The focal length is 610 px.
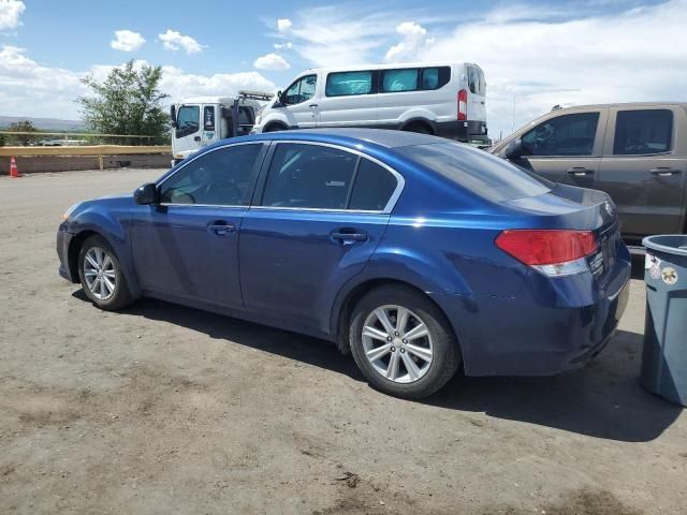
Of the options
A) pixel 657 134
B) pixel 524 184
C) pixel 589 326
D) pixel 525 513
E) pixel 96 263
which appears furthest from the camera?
pixel 657 134

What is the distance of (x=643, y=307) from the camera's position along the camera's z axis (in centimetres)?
551

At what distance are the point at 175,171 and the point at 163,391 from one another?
1.86 metres

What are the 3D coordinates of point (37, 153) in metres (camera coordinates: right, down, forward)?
(-11.73, -3.96, 23.20)

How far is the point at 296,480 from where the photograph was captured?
2.86m

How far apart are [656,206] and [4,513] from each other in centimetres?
622

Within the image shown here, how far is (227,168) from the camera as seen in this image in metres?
4.56

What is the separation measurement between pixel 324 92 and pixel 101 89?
26604mm

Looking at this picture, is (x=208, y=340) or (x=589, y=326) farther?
(x=208, y=340)

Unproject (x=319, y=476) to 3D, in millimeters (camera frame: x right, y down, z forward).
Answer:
(-115, 1047, 2893)

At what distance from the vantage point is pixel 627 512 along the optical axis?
264 cm

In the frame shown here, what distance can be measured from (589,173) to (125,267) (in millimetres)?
4864

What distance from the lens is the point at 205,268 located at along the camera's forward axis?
4492mm

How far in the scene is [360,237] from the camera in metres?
3.67

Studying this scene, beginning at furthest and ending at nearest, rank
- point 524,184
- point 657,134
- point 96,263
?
point 657,134 → point 96,263 → point 524,184

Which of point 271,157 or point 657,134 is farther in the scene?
point 657,134

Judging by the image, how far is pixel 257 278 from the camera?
418cm

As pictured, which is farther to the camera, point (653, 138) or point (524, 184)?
point (653, 138)

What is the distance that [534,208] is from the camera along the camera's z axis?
11.3 ft

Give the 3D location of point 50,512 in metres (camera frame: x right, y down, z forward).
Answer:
(-1.26, 1.10, 2.61)

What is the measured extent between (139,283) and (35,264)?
9.67 feet

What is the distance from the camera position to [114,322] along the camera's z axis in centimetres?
510

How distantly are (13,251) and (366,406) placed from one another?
20.6ft
